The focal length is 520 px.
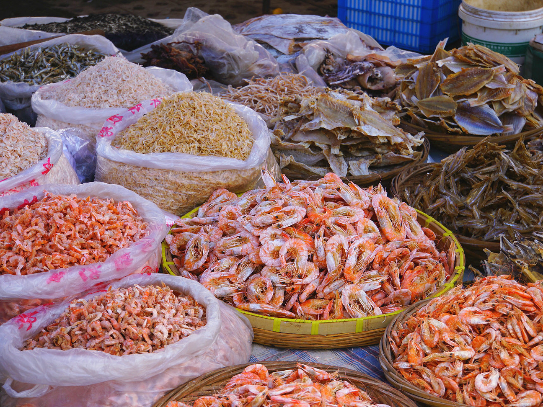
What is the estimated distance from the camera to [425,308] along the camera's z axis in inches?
67.8

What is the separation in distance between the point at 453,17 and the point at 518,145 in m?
3.21

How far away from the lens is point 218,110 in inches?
93.8

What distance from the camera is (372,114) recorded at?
2795 mm

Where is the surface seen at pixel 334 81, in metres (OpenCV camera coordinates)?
(0.45, -0.87, 3.68)

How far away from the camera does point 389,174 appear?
9.01ft

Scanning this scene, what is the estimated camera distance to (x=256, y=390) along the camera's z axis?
142 centimetres

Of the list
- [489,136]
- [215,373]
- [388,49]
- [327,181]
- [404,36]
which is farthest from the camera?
[404,36]

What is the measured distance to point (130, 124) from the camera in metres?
2.52

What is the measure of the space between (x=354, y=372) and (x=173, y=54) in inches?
105

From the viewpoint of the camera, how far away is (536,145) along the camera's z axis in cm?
284

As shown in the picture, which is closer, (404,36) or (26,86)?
(26,86)

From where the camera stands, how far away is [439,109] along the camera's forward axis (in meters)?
2.99

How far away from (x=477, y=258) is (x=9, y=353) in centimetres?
181

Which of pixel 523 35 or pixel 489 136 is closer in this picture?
pixel 489 136

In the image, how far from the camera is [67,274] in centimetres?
162

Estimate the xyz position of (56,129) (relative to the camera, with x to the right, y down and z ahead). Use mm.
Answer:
(-1071, -369, 2604)

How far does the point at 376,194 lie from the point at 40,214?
1.28m

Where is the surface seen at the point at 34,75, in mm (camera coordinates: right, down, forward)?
(-1413, -766, 3118)

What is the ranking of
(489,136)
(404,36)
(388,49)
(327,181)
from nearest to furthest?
(327,181) < (489,136) < (388,49) < (404,36)

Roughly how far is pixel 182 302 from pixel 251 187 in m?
0.96

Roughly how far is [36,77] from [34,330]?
2.03 metres

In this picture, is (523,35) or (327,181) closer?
(327,181)
